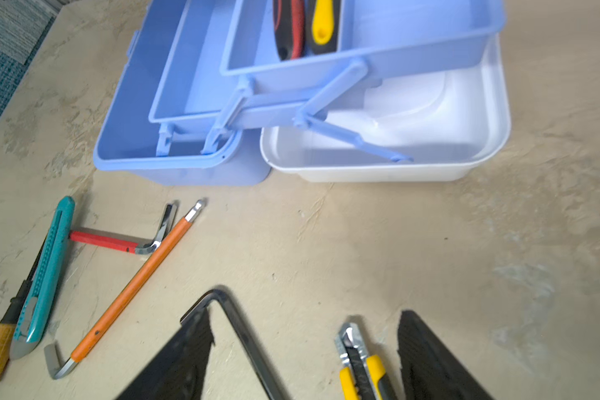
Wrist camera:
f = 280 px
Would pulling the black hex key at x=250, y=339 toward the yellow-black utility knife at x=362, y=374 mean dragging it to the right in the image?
Yes
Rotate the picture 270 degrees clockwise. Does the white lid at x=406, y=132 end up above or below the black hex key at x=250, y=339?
Above
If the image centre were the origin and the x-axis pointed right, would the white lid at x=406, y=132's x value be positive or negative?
Positive
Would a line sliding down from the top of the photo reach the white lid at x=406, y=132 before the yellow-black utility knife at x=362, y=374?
Yes
